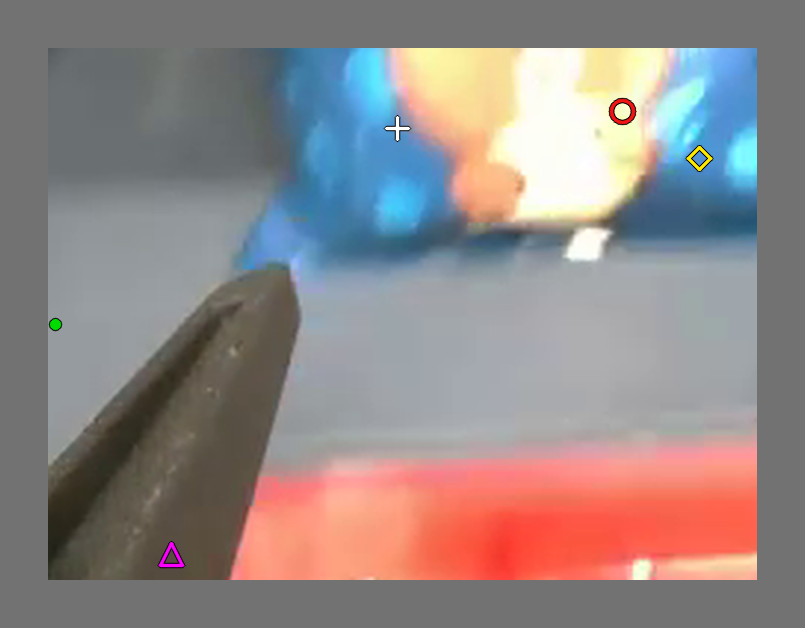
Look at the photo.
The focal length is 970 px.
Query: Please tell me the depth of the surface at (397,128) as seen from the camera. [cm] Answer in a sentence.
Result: The surface at (397,128) has a depth from the camera of 32.5 cm.
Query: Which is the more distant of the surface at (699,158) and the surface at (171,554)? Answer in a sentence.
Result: Between the surface at (699,158) and the surface at (171,554), the one lying at greater depth is the surface at (699,158).
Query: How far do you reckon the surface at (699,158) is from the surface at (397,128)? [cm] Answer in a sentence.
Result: The Euclidean distance from the surface at (699,158) to the surface at (397,128) measures 10.7 cm.
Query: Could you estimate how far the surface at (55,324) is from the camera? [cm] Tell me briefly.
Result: The camera depth at the surface at (55,324) is 34.8 cm.
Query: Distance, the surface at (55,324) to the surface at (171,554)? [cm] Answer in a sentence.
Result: The estimated distance from the surface at (171,554) to the surface at (55,324) is 27.4 cm.
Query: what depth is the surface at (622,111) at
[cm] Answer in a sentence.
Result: The range from the camera to the surface at (622,111) is 32.9 cm.
